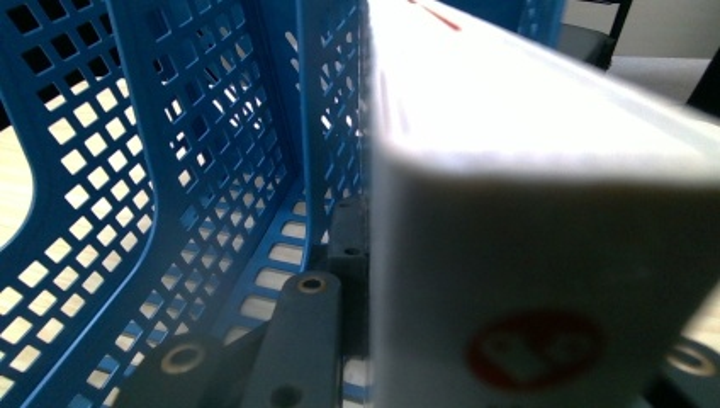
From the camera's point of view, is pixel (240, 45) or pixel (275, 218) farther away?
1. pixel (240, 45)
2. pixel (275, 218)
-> 2.
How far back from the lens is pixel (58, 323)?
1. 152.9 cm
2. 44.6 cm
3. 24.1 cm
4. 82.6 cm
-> 3.
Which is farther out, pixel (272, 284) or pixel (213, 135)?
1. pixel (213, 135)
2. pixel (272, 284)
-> 2.
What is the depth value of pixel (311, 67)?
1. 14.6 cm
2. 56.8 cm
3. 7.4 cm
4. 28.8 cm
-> 1.
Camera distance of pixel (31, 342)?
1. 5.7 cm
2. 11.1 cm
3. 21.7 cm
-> 3.
